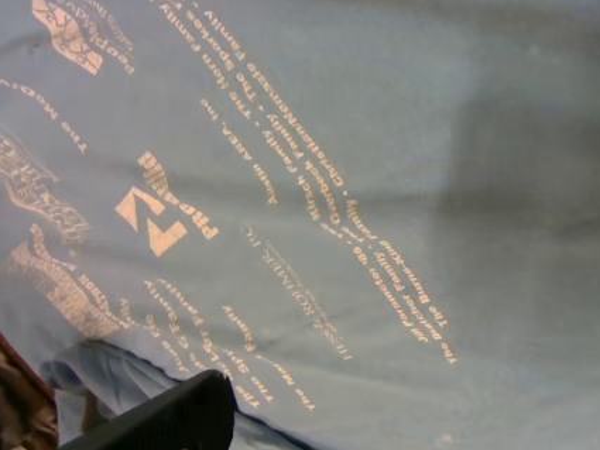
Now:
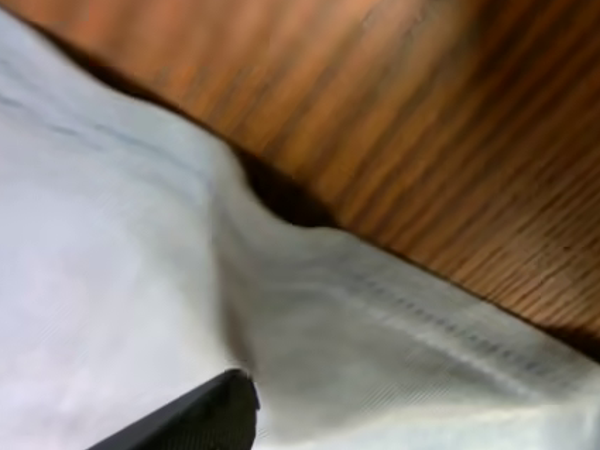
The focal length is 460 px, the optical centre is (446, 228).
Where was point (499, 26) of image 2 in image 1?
out of view
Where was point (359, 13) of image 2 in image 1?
out of view
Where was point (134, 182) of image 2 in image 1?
out of view
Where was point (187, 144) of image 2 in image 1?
out of view
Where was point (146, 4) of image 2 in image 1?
out of view
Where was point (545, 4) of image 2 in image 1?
out of view
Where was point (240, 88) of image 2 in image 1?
out of view
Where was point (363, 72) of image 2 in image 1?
out of view
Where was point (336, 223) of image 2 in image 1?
out of view
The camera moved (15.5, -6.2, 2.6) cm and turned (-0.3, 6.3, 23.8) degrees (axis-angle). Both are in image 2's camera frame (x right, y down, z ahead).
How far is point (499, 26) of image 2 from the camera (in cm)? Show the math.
In image 1: out of view, so can't triangulate
Estimated depth ~ 7.7 cm
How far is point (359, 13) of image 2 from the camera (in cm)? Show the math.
In image 1: out of view, so can't triangulate
Estimated depth ~ 7.7 cm
